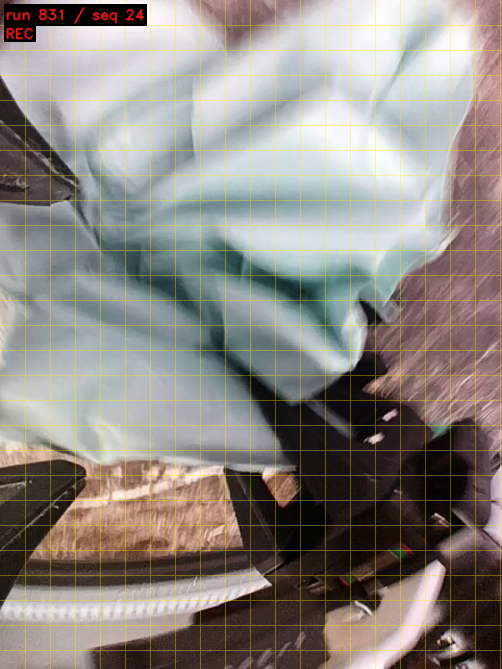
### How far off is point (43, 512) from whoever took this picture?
0.064 m

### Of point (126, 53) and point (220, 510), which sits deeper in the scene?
point (220, 510)

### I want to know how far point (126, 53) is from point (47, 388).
0.120 m

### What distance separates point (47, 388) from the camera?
0.082 m

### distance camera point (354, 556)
0.092 m

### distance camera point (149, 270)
0.132 m

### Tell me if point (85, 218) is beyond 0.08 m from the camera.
yep

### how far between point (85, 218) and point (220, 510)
0.207 m

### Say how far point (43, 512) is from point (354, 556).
0.089 m

